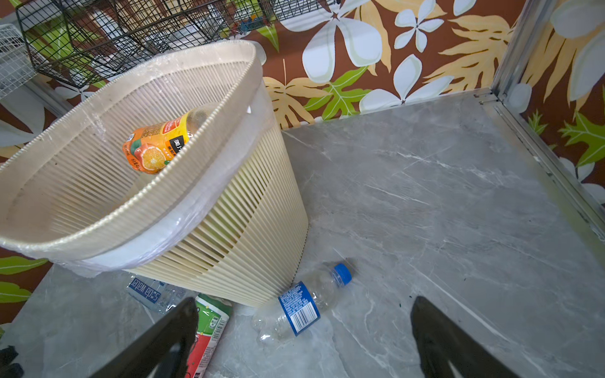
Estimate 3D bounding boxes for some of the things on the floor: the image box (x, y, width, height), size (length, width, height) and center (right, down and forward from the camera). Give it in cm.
1. clear plastic bottle: [252, 263, 100, 86], [14.9, 5.0, 6.6], [0.9, 16.0, 31.7] cm

